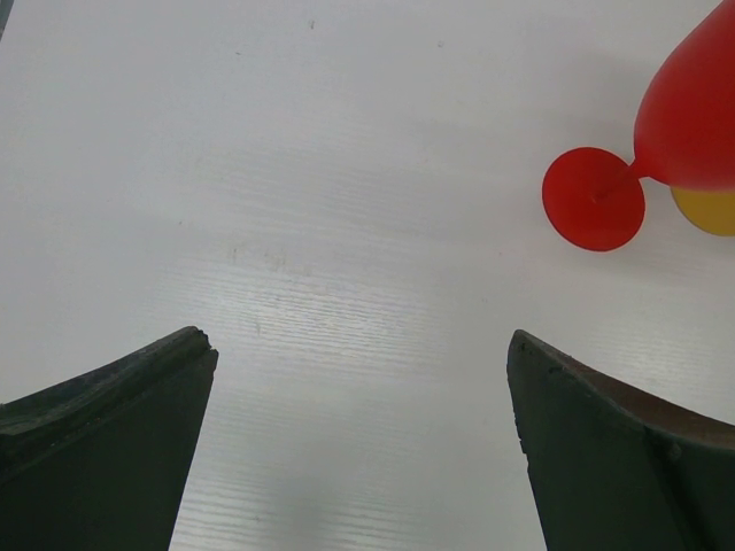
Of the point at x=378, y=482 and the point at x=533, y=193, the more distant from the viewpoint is the point at x=533, y=193.
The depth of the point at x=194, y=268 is 31.2 centimetres.
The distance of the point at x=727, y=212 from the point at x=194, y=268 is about 36.9 centimetres.
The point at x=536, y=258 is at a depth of 33.2 centimetres.
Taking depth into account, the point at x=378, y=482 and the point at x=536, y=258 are 17.6 centimetres apart.
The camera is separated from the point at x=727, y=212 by 35.0 centimetres.
